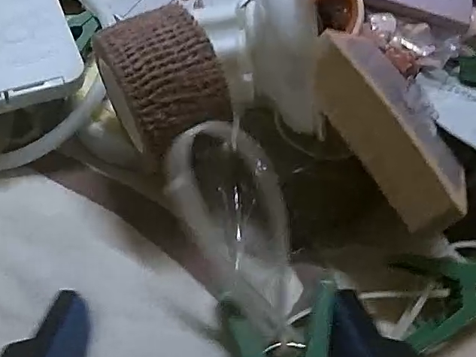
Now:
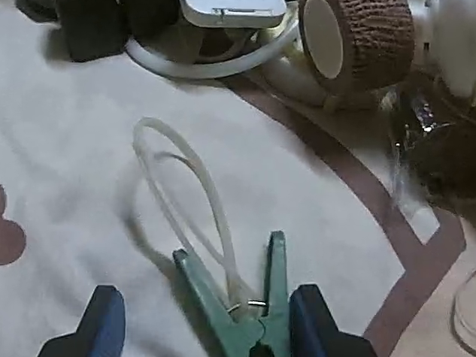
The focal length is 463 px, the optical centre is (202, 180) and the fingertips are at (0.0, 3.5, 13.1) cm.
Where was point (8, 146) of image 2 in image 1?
out of view
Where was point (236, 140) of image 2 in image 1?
[51, 239]
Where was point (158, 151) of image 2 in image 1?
out of view
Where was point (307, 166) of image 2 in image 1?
[130, 256]
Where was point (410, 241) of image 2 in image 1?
[267, 320]
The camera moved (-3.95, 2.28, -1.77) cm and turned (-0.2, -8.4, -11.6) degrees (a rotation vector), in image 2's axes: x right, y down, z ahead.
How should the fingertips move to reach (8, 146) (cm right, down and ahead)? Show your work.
In image 1: out of view, so can't triangulate
Depth by eye ≈ 14.2 cm
Right of the camera ≈ -6.4 cm
Down from the camera ≈ -1.1 cm
From the fingertips = (right, down, depth) - fingertips = (-6.4, -1.1, 14.2) - (0.0, 3.5, 13.1) = (-6.4, -4.6, 1.1) cm
Would the fingertips close on that exact spot? no
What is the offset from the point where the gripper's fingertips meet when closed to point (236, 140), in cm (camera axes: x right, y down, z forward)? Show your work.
In image 1: (51, 239)
Lens distortion: small
Corrected for the turn = (51, 239) rotated by (0.2, 8.4, 11.6) degrees = (115, 212)
Disparity in x = 115 - 236 = -121 px
Pixels from centre = 115 - 202 = -87 px
Depth = (focal length · move right - pixels from centre · move ahead) / disparity = (463 · (-3.95) - (-87) · (-1.77)) / (-121) = (-1828.85 - 153.99) / (-121) = -1982.84 / (-121) = 16.4 cm
Right of the camera = (x - centre x) · depth / focal length = (236 - 202) · 16.4 / 463 = 1.2 cm
Down from the camera = (y - centre y) · depth / focal length = (140 - 180) · 16.4 / 463 = -1.4 cm
From the fingertips = (right, down, depth) - fingertips = (1.2, -1.4, 16.4) - (0.0, 3.5, 13.1) = (1.2, -4.9, 3.3) cm
Would the fingertips close on that exact spot? no
